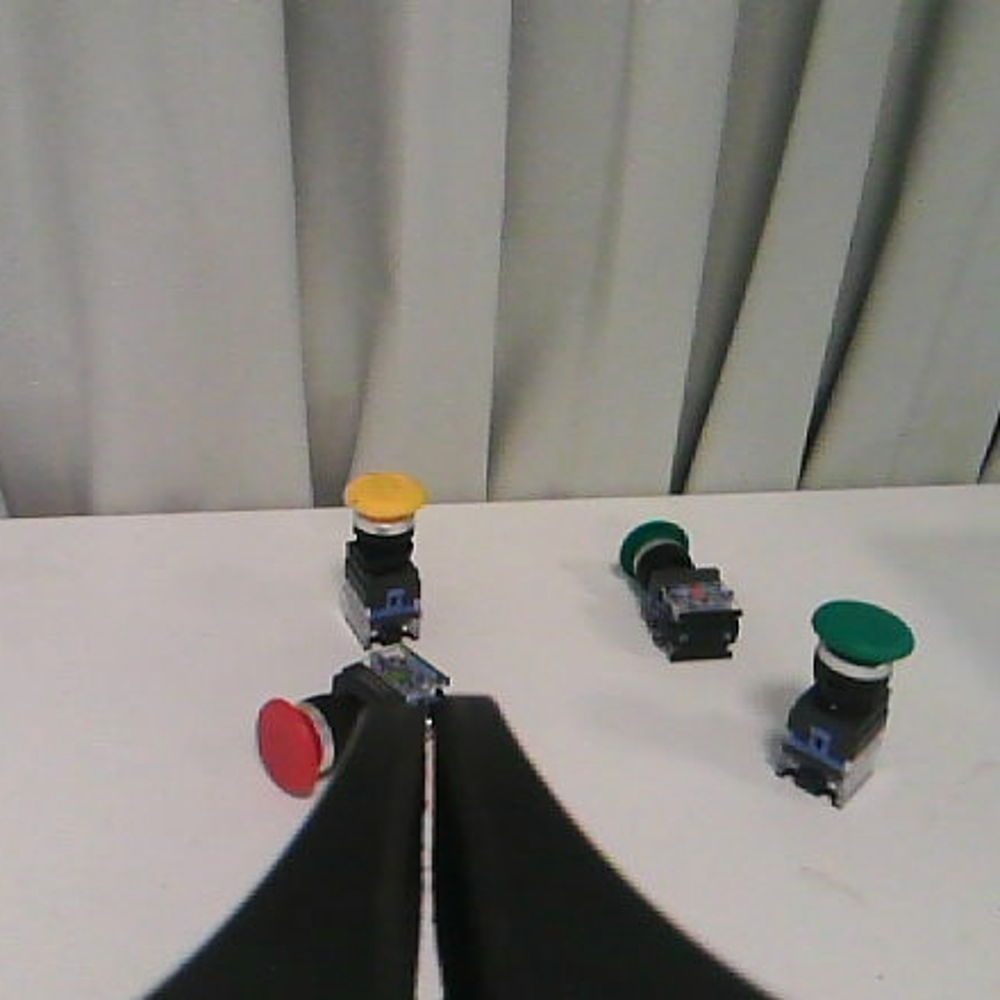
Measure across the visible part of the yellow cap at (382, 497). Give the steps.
Actual size: about 3.8 cm
Edge pixels: (344, 497), (426, 497)
Apparent size = 426 - 344 = 82 px
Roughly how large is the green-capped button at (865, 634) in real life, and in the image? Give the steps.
Actual size: about 3.7 cm
Edge pixels: (816, 609), (905, 654)
Apparent size = sqrt((905 - 816)^2 + (654 - 609)^2) = 100 px
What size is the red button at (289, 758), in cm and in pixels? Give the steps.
Actual size: about 3.6 cm
Edge pixels: (289, 703), (289, 792)
Apparent size = 792 - 703 = 89 px
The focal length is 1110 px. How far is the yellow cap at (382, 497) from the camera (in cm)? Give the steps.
Distance = focal length * actual size / apparent size = 1110 * 3.8 / 82 = 51.4 cm
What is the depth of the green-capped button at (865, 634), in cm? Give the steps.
Distance = focal length * actual size / apparent size = 1110 * 3.7 / 100 = 41.1 cm
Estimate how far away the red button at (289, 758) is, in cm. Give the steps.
Distance = focal length * actual size / apparent size = 1110 * 3.6 / 89 = 44.9 cm
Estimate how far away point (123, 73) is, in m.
0.524
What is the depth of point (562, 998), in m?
0.065
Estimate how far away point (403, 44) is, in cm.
52.2
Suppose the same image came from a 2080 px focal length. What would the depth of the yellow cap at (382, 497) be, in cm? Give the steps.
Distance = focal length * actual size / apparent size = 2080 * 3.8 / 82 = 96.4 cm
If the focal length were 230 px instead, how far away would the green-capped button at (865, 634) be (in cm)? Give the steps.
Distance = focal length * actual size / apparent size = 230 * 3.7 / 100 = 8.5 cm
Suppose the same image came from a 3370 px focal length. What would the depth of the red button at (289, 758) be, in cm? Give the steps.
Distance = focal length * actual size / apparent size = 3370 * 3.6 / 89 = 136.3 cm
